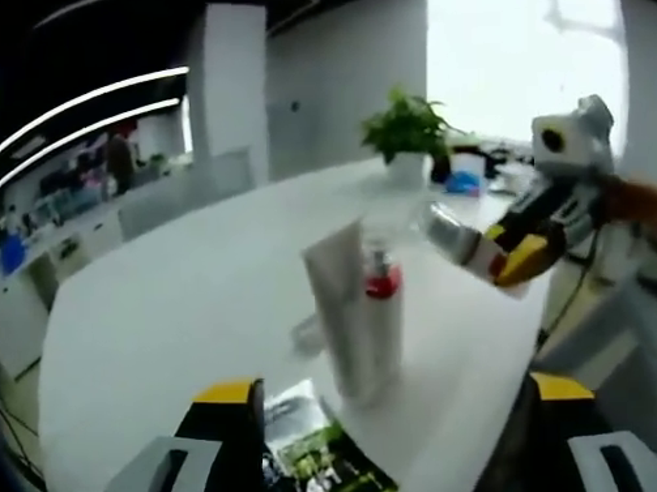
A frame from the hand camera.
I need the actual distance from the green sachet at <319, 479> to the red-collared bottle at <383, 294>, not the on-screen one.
18 centimeters
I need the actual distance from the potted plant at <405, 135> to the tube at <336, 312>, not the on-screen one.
87 centimeters
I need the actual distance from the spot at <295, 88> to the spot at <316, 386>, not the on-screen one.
324 centimeters
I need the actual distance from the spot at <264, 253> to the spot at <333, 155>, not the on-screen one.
253 centimeters
